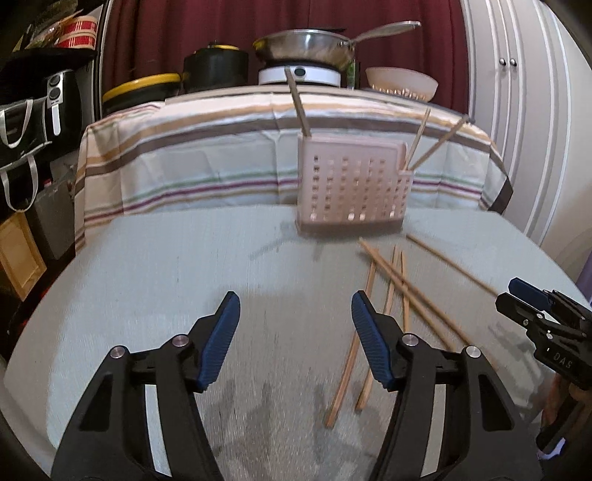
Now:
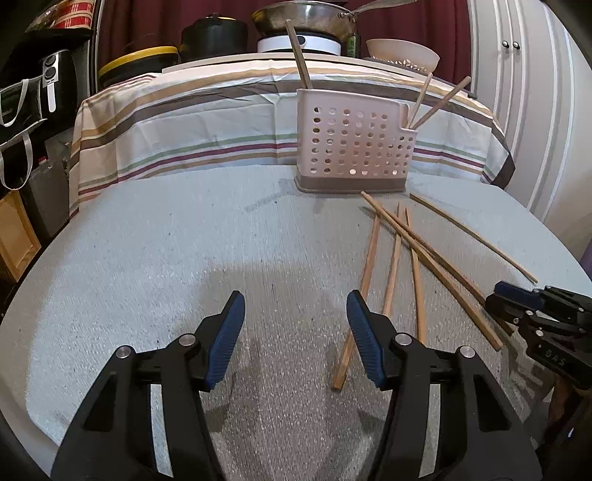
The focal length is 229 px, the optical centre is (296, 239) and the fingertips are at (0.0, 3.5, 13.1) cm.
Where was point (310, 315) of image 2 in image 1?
[307, 364]
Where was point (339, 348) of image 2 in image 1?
[332, 393]
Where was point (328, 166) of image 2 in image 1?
[327, 212]
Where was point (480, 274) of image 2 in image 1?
[470, 316]
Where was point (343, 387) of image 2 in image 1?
[335, 425]
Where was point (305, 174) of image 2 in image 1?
[305, 220]
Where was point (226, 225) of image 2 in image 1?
[230, 267]
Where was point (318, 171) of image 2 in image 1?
[318, 217]
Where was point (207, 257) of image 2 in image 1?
[211, 297]
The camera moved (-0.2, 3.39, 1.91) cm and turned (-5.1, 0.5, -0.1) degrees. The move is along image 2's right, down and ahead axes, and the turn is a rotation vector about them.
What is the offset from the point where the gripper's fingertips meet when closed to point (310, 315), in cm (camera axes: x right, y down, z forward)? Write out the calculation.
Same point in image 1: (307, 364)
Lens distortion: too large to triangulate
Depth ≈ 16.2 cm
Right of the camera ≈ 1.0 cm
Down from the camera ≈ 5.6 cm
From the fingertips = (right, down, depth) - fingertips = (1.0, 5.6, 16.2) - (0.0, 3.5, 13.1) = (1.0, 2.1, 3.1) cm
Between the fingers? no
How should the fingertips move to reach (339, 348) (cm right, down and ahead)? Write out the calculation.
Same point in image 1: (332, 393)
Lens distortion: too large to triangulate
Depth ≈ 14.0 cm
Right of the camera ≈ 2.9 cm
Down from the camera ≈ 7.4 cm
From the fingertips = (right, down, depth) - fingertips = (2.9, 7.4, 14.0) - (0.0, 3.5, 13.1) = (2.9, 3.9, 0.9) cm
Between the fingers? no
